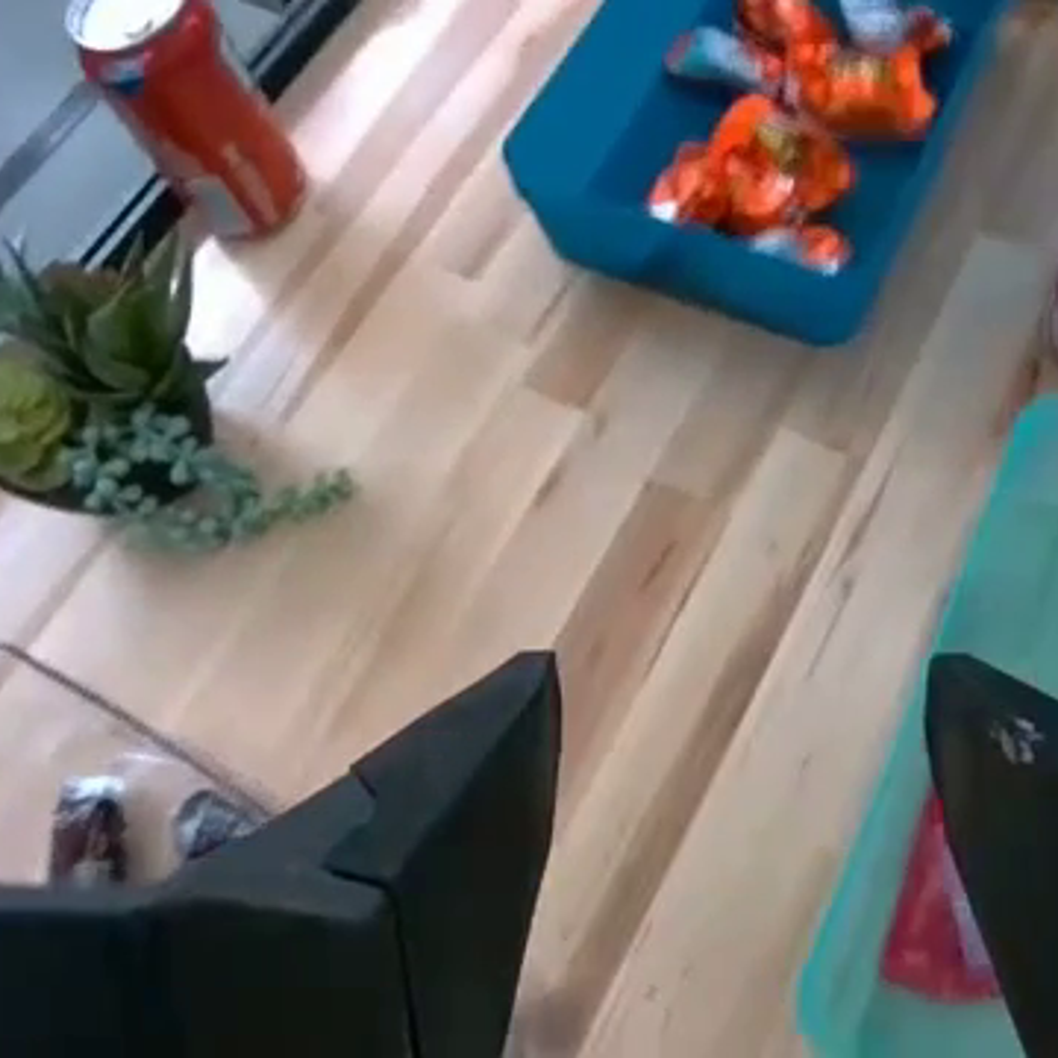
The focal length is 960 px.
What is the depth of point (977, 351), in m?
0.457
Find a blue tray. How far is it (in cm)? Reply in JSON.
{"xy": [612, 116], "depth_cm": 52.1}
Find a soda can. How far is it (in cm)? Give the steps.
Position in the image: (163, 63)
Endpoints: (134, 137), (244, 74)
Apparent size = √((244 − 134)² + (137 − 74)²) = 127 px
Actual size ≈ 6.0 cm
Depth = focal length × actual size ÷ apparent size = 960 × 6.0 ÷ 127 = 45.4 cm
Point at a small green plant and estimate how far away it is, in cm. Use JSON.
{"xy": [4, 409], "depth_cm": 39.9}
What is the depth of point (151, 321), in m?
0.388
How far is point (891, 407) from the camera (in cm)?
45.0
